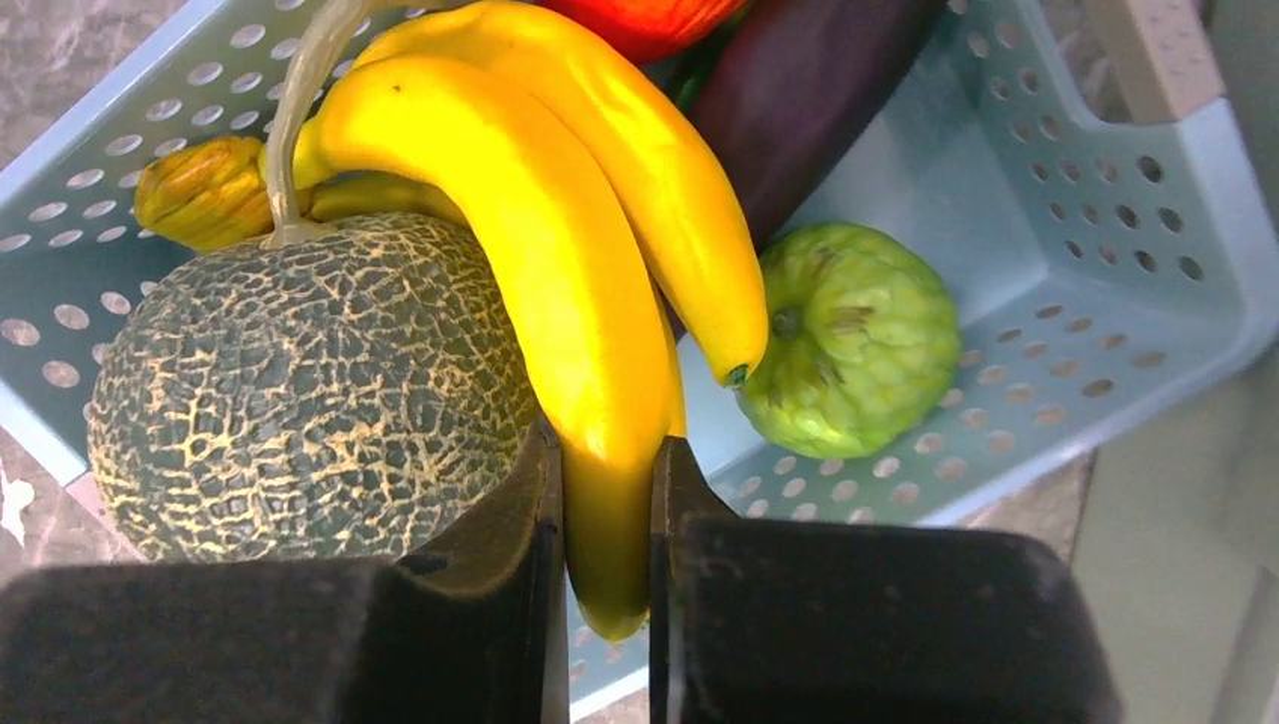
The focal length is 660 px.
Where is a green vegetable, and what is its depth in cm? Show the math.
Pixel: (849, 380)
Edge pixels: (836, 457), (873, 229)
Size in the image = √((873 - 836)² + (457 - 229)²) = 231 px
Real size ≈ 6.6 cm
Depth = focal length · real size / size in the image = 660 · 6.6 / 231 = 18.9 cm
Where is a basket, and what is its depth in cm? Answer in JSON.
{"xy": [1085, 222], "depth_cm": 19.9}
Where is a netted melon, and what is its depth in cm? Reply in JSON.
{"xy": [312, 411], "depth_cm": 13.1}
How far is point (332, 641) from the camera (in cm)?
4.1
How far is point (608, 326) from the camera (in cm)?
12.4
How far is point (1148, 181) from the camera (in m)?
0.164
